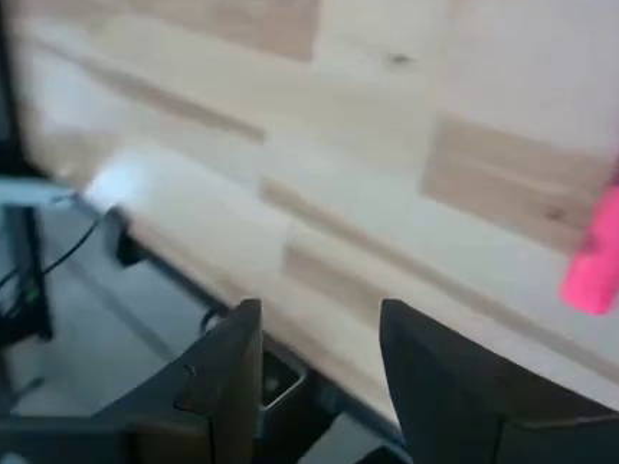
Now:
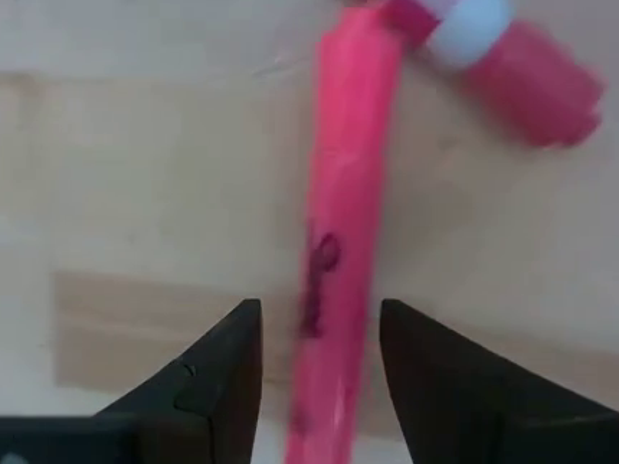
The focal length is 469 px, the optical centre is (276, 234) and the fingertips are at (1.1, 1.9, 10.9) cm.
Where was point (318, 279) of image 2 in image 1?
out of view
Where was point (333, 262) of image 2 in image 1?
out of view
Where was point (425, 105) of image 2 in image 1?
out of view
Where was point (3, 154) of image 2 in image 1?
[430, 36]
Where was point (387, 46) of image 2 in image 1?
out of view
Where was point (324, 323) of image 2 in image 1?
out of view
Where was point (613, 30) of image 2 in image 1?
out of view
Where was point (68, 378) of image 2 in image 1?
[431, 191]
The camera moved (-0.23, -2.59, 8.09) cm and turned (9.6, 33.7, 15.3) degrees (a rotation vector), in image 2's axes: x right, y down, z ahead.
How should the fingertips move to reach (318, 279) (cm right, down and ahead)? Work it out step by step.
In image 1: out of view, so can't triangulate
Depth by eye ≈ 10.4 cm
Right of the camera = (x - centre x) × depth / focal length = (318 - 276) × 10.4 / 469 = 0.9 cm
Down from the camera = (y - centre y) × depth / focal length = (279 - 234) × 10.4 / 469 = 1.0 cm
Offset = (right, down, depth) - fingertips = (0.9, 1.0, 10.4) - (1.1, 1.9, 10.9) = (-0.2, -0.9, -0.5) cm
Between the fingers? yes
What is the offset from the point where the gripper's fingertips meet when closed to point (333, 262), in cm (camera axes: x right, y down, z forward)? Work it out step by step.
In image 1: out of view, so can't triangulate
Depth by eye ≈ 10.2 cm
Right of the camera = (x - centre x) × depth / focal length = (333 - 276) × 10.2 / 469 = 1.2 cm
Down from the camera = (y - centre y) × depth / focal length = (262 - 234) × 10.2 / 469 = 0.6 cm
Offset = (right, down, depth) - fingertips = (1.2, 0.6, 10.2) - (1.1, 1.9, 10.9) = (0.1, -1.3, -0.7) cm
Between the fingers? maybe
